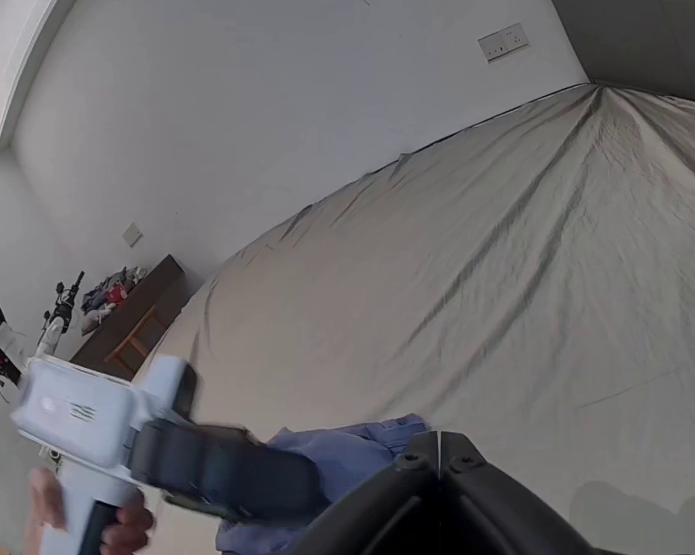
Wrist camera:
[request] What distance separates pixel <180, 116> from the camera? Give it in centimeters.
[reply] about 153.8 centimeters
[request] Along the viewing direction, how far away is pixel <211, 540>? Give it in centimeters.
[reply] about 35.5 centimeters
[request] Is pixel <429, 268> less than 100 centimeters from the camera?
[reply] yep
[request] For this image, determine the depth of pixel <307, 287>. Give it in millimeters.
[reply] about 808 millimeters
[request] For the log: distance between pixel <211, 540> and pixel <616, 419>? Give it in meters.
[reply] about 0.463 meters
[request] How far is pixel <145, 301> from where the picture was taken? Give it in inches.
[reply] about 70.6 inches
